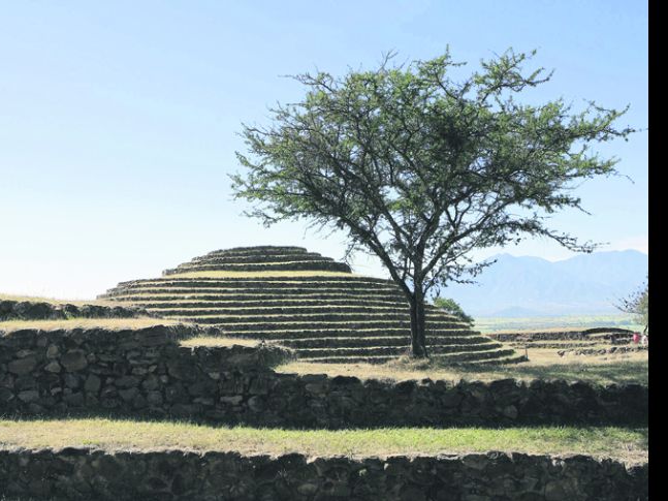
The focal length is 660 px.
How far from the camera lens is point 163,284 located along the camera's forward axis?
26.2 metres

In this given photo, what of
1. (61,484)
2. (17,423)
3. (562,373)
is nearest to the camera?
(61,484)

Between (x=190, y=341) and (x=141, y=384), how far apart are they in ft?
4.68

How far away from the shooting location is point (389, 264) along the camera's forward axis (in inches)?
803

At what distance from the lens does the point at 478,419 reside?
1387 centimetres

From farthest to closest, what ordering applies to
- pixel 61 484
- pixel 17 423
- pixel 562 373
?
1. pixel 562 373
2. pixel 17 423
3. pixel 61 484

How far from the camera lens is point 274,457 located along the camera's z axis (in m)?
10.9

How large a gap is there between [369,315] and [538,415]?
10911 mm

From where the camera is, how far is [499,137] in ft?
65.4

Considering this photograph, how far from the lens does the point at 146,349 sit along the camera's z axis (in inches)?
550

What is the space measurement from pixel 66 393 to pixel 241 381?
12.3 ft

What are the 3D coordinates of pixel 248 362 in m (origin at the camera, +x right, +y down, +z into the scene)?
(-1.81, 2.36, 13.80)

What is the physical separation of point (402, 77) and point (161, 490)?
43.4ft

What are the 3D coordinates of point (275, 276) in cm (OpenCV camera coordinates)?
(-239, 105, 2650)

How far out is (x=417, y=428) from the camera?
13.5m

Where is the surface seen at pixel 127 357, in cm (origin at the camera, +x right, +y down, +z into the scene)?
(-443, 230, 1392)

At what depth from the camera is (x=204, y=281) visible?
2591cm

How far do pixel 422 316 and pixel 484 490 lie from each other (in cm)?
996

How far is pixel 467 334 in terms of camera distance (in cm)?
2681

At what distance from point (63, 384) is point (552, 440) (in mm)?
10032

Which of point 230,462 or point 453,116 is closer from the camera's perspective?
point 230,462

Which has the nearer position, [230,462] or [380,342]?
[230,462]

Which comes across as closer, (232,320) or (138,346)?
(138,346)
